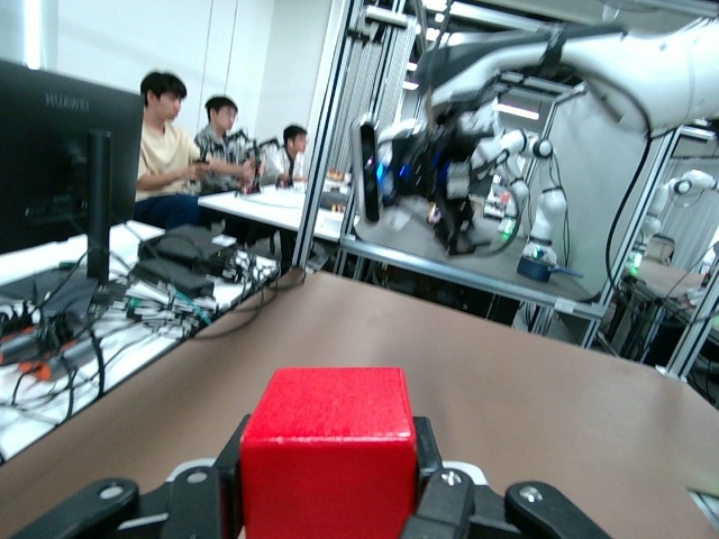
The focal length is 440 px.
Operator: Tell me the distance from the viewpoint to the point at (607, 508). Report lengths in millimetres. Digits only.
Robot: 648
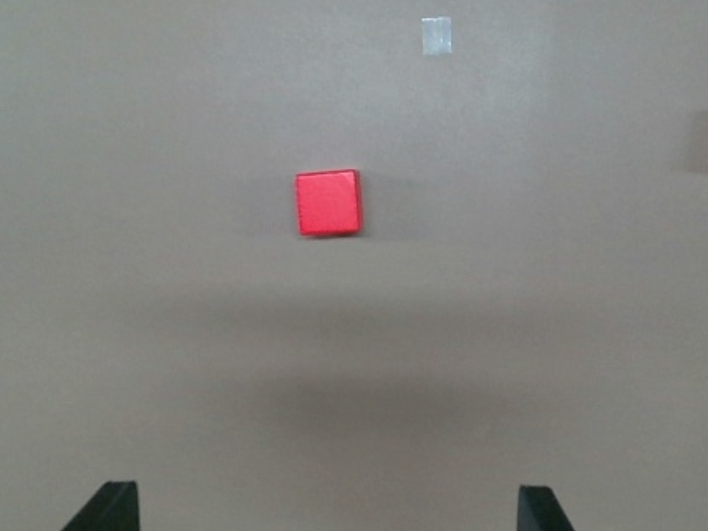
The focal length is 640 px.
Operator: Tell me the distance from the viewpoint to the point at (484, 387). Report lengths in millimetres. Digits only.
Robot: 568
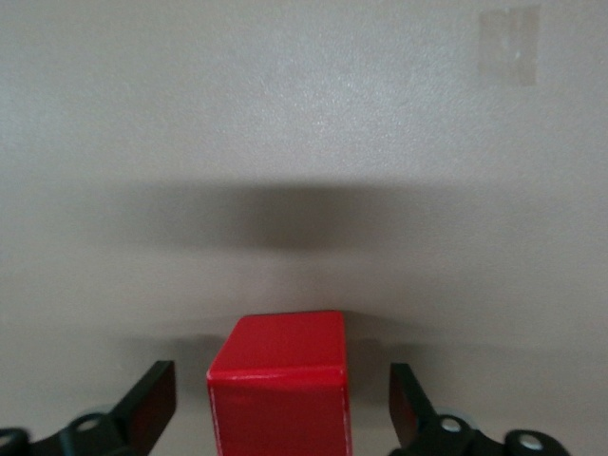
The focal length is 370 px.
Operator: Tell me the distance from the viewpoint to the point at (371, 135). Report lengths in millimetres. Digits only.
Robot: 146
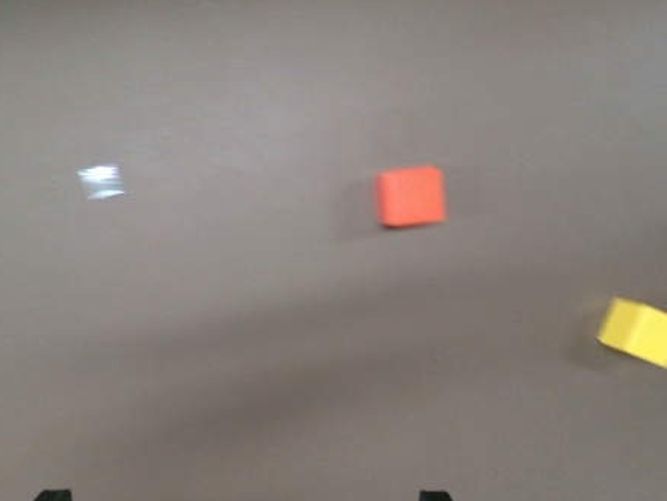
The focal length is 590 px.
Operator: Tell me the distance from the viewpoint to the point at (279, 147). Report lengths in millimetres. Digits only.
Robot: 572
